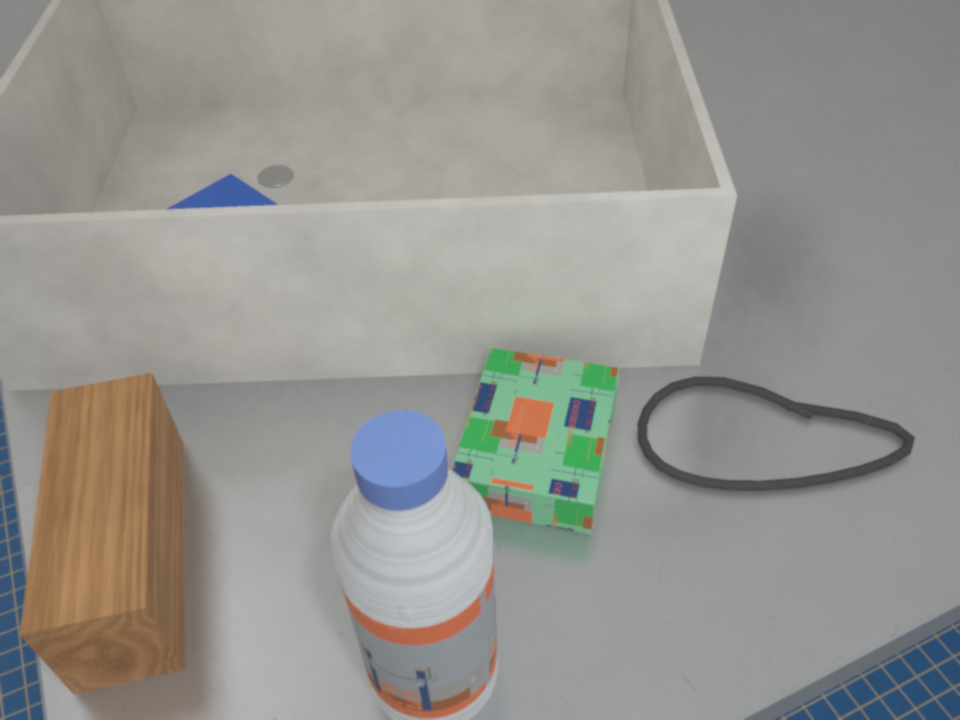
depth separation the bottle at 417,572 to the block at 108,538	89 millimetres
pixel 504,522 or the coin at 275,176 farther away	the coin at 275,176
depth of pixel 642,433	478 millimetres
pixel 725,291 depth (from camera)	557 millimetres
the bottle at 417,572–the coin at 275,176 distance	425 millimetres
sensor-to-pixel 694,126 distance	481 millimetres
